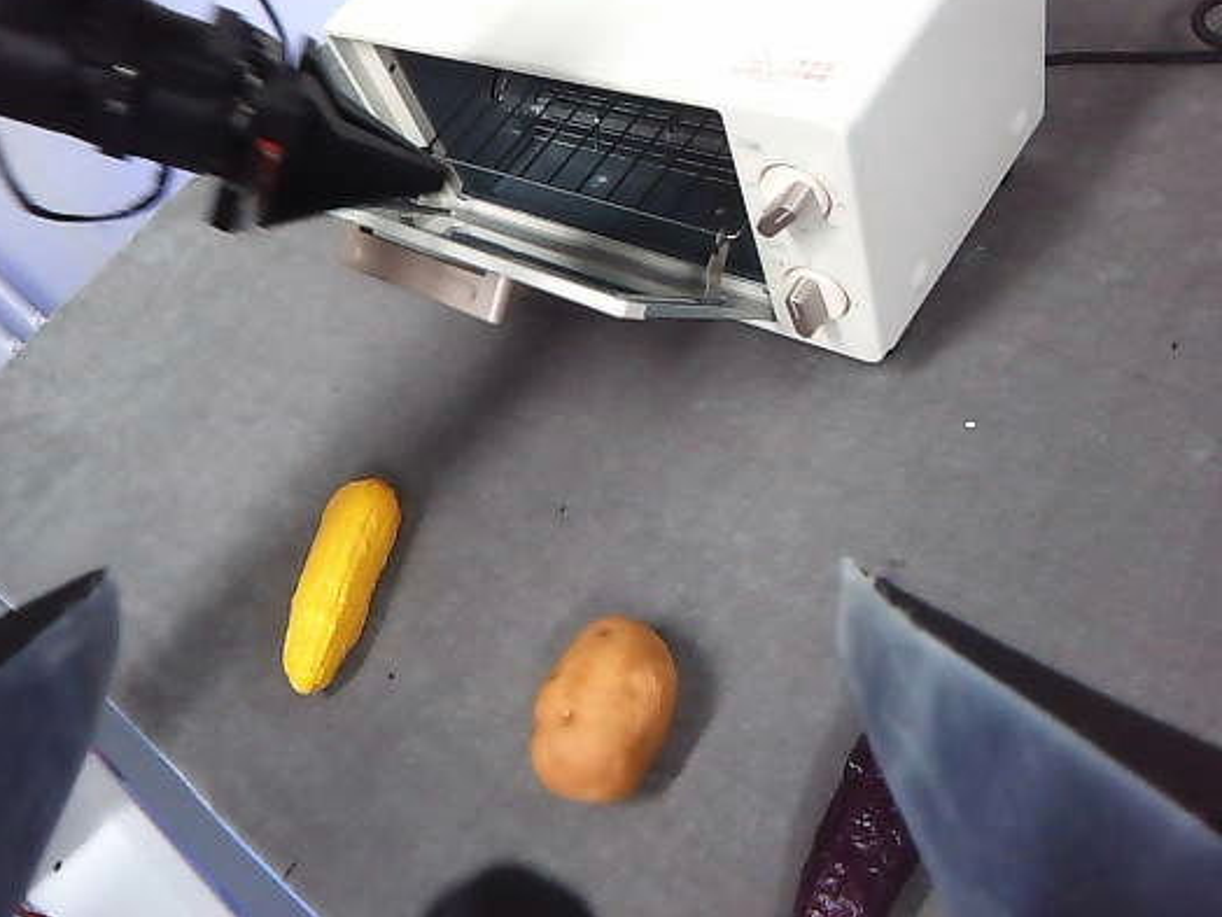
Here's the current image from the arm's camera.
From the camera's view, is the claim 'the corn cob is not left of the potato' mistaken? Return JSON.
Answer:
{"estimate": "yes"}
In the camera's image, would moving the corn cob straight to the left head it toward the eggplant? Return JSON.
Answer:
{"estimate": "no"}
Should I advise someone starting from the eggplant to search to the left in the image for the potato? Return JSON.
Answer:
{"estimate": "yes"}
